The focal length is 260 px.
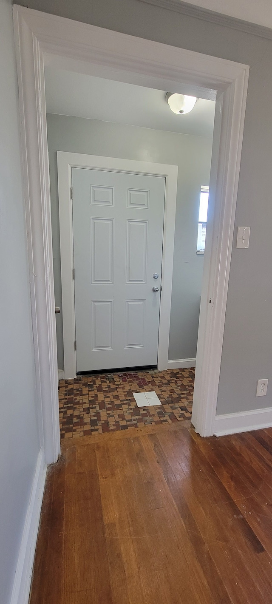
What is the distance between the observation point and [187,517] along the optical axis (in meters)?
1.13

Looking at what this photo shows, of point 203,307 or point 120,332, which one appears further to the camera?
point 120,332

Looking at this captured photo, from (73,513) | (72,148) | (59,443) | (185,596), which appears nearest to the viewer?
(185,596)

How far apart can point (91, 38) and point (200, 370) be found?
1.71 m

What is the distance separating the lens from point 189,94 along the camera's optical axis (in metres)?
1.32

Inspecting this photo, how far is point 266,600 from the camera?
87cm

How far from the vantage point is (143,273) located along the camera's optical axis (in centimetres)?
242

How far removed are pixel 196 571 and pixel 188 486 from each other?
13.9 inches

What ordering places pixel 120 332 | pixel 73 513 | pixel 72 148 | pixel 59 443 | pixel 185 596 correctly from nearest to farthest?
pixel 185 596
pixel 73 513
pixel 59 443
pixel 72 148
pixel 120 332

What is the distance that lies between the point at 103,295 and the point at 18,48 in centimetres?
166

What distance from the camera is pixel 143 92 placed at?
164cm

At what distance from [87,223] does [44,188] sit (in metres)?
1.07

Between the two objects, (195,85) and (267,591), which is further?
(195,85)

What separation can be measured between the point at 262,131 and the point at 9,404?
1.68 meters

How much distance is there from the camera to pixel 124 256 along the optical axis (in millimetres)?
2342

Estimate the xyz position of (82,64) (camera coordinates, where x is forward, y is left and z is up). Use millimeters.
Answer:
(1124, 235, 1044)

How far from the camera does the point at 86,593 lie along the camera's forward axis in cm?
86

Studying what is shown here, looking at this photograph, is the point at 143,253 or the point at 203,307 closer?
the point at 203,307

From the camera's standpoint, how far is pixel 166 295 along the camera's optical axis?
8.19ft

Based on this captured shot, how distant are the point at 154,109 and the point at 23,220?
145 centimetres

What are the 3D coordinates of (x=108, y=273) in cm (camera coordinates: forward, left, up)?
(234, 25, 26)

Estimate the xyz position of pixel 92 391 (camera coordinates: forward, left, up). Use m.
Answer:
(2.18, 0.37, -0.76)

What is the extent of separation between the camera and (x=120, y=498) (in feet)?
3.97
